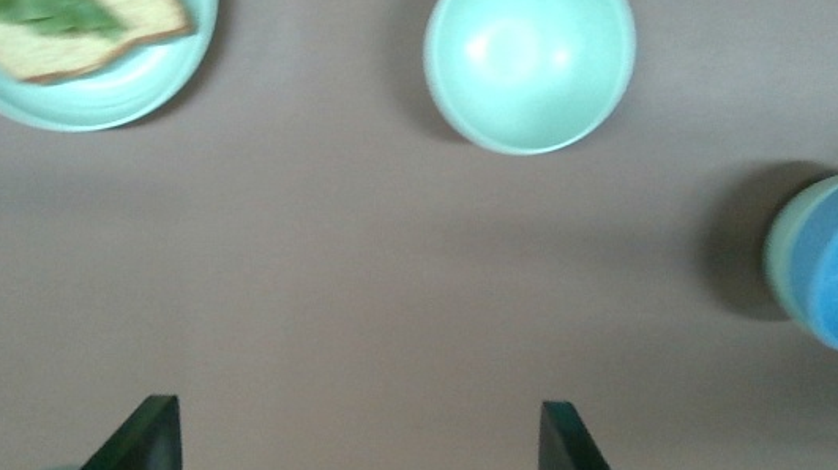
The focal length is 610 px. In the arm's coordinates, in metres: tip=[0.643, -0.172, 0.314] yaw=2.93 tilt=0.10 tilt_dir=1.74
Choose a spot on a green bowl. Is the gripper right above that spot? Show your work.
Green bowl: at (785, 251)
Where the gripper would land: (370, 208)
Offset right in the picture ≈ 0.303 m
Offset up in the picture ≈ -0.031 m
Picture right, in the arm's axes = (cos(yaw), sin(yaw)) = (cos(2.93), sin(2.93)) = (-0.978, 0.210)
Picture up, in the arm's axes = (-sin(yaw), cos(yaw)) = (-0.210, -0.978)
Move = offset right × picture right + offset up × picture up = 0.303 × (-0.978, 0.210) + (-0.031) × (-0.210, -0.978) = (-0.290, 0.094) m
Goal = tip + move = (0.643, -0.172) + (-0.290, 0.094) = (0.353, -0.078) m
Length of the move = √((-0.290)² + 0.094²) = 0.305 m
Lined up (within 0.02 m)? 0.305 ≥ 0.02, so no
